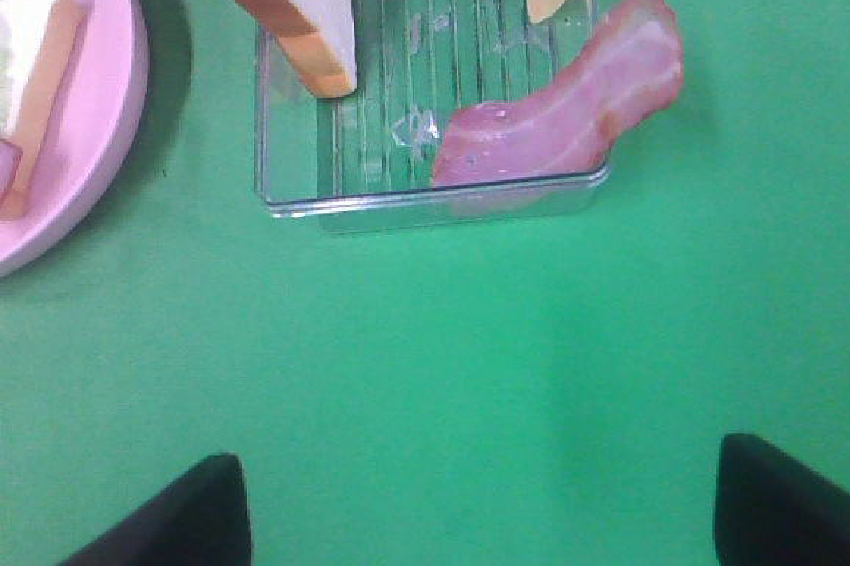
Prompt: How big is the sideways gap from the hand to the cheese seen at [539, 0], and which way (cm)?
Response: right 3.5 cm

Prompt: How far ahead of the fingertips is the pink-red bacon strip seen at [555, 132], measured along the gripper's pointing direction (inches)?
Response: ~6.9 in

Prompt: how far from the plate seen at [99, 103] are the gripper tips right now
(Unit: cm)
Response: ~30.5 cm

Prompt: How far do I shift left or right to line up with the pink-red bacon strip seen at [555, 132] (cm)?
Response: right 3.5 cm

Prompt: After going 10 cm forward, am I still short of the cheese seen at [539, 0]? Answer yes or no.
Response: yes

